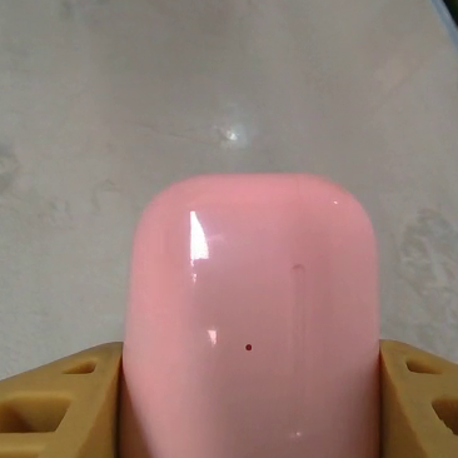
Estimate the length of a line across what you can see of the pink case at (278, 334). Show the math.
True span ≈ 4.2 cm
Edge pixels: (127, 334), (378, 334)
Span in the image = 378 - 127 = 251 px
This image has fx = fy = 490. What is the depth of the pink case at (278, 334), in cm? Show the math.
Depth = focal length * true span / span in the image = 490 * 4.2 / 251 = 8.2 cm
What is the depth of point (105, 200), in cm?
28.8
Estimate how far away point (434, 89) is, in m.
0.487
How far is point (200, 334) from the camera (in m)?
0.077
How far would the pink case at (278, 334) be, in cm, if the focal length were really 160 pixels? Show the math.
Depth = focal length * true span / span in the image = 160 * 4.2 / 251 = 2.7 cm
